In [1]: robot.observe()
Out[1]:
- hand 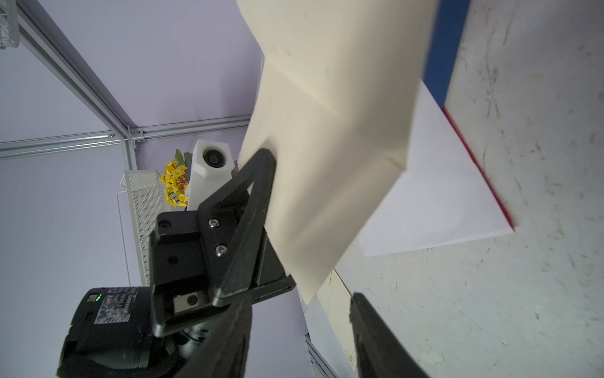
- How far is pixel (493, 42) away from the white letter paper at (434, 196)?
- About 0.10 m.
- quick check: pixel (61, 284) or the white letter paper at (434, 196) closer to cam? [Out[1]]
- The white letter paper at (434, 196).
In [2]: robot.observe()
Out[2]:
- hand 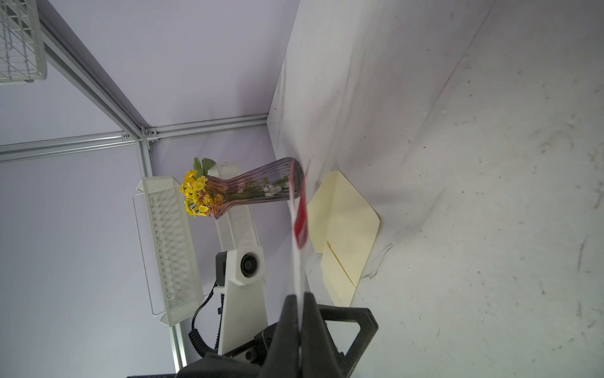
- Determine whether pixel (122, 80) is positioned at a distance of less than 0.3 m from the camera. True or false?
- False.
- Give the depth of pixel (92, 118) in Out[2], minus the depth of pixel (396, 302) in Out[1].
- 0.29 m.
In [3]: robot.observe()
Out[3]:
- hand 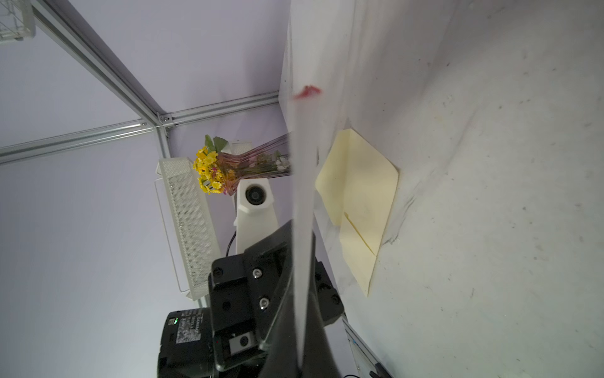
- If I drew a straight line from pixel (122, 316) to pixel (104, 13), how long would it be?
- About 0.68 m.
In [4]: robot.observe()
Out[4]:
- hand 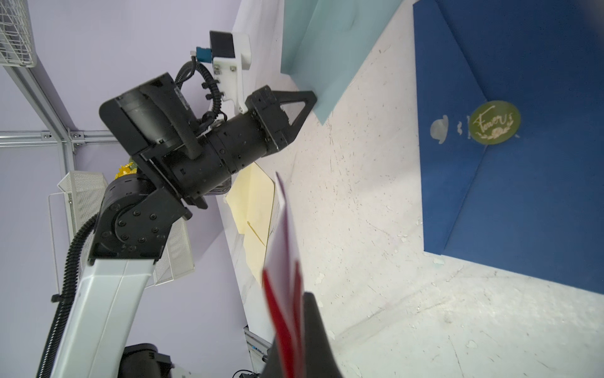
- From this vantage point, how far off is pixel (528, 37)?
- About 0.14 m.
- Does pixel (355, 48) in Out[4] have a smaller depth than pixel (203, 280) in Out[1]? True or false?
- False.
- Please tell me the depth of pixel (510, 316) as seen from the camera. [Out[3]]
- About 0.17 m.
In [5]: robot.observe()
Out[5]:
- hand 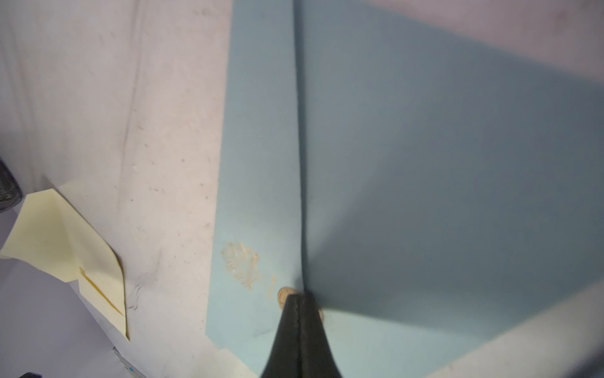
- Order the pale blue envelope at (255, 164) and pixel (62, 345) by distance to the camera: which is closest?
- The pale blue envelope at (255, 164).
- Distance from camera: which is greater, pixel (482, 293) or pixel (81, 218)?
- Pixel (81, 218).
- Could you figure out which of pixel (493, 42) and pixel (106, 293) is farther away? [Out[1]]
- Pixel (106, 293).
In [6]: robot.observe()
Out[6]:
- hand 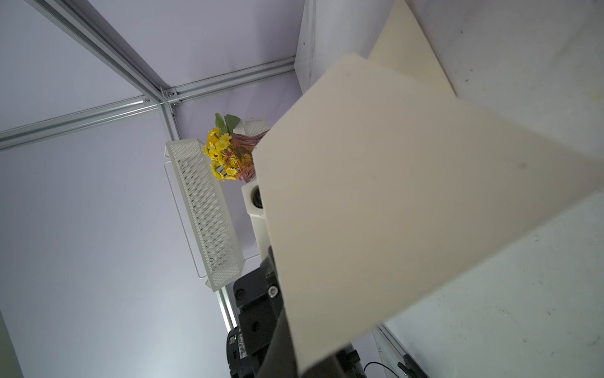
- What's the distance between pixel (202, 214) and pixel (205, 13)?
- About 0.41 m.
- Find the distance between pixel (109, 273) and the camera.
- About 0.58 m.
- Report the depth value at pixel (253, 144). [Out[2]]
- About 0.76 m.
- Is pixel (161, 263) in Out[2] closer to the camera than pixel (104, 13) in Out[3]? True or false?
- False.
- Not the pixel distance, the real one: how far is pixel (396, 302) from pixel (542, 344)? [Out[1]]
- About 0.13 m.
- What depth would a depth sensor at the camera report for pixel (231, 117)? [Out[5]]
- About 0.08 m.
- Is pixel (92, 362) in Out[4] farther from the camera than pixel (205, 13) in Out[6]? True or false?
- False.
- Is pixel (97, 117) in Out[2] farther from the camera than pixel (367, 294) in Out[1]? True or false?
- True.
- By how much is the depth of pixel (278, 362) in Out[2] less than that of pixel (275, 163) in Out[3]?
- 0.42 m.
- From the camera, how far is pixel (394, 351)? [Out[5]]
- About 0.09 m.
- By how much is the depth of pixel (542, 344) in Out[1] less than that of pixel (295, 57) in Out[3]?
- 0.34 m.
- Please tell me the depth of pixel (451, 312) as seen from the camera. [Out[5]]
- About 0.07 m.
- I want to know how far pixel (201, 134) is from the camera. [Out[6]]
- About 0.63 m.
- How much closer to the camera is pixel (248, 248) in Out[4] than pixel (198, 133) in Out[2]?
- 0.09 m.
